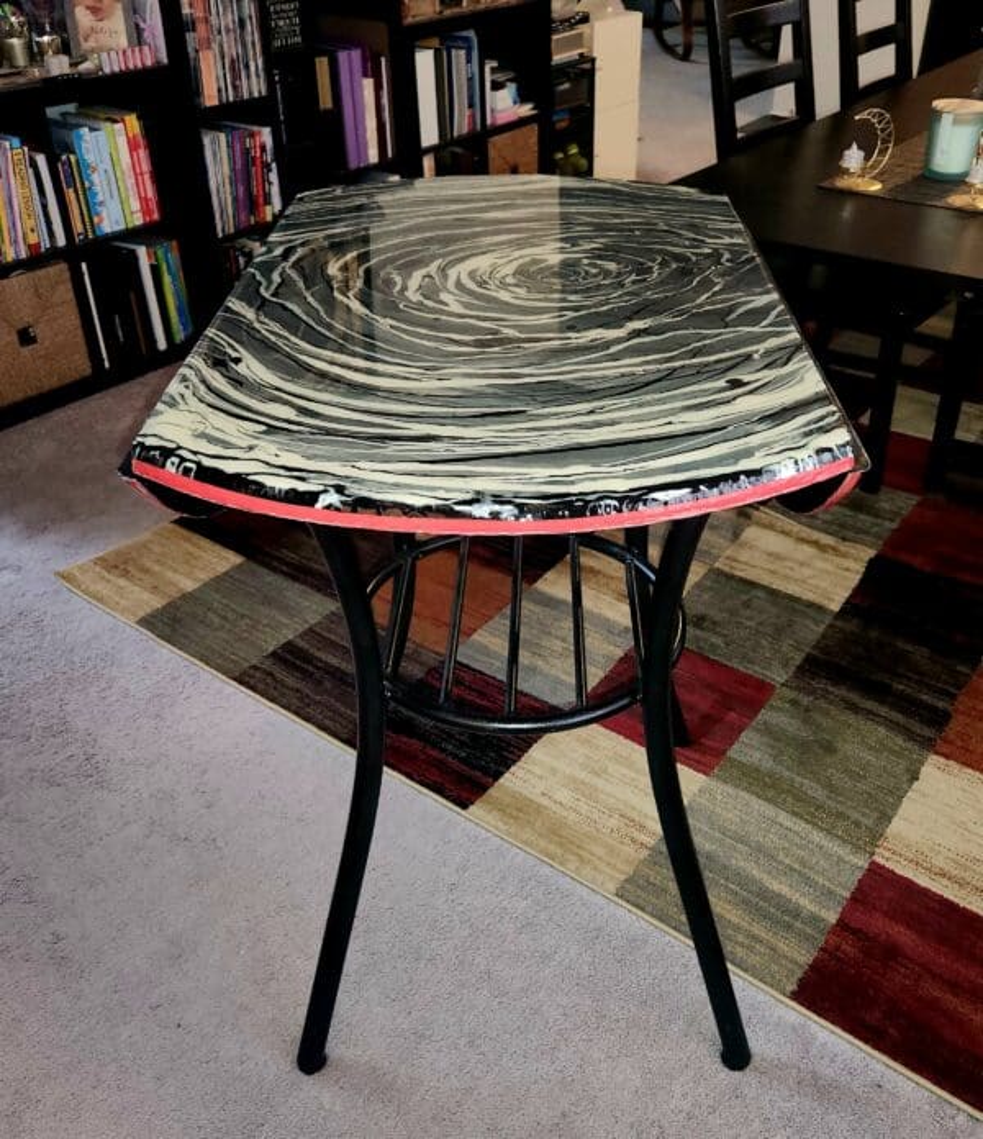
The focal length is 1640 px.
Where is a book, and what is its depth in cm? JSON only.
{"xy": [84, 163], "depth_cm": 350.0}
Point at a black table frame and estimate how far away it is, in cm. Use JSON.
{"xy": [651, 697], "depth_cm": 184.2}
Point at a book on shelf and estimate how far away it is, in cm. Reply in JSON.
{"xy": [104, 169], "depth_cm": 354.5}
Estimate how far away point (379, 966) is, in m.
2.143
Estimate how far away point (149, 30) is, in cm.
349.4
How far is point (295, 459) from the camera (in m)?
1.597
